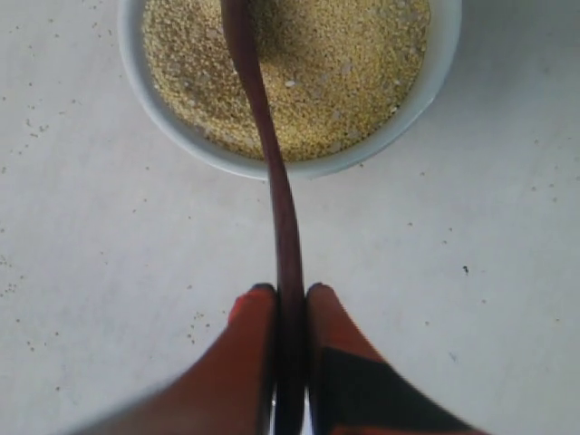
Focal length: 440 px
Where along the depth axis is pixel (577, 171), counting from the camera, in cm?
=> about 20.1 centimeters
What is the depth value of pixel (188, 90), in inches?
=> about 6.7 inches
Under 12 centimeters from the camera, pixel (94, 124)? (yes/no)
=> no
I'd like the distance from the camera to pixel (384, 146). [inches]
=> about 6.2 inches
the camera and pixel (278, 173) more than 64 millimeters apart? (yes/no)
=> yes
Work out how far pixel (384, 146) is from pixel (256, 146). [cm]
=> about 4.8 centimeters
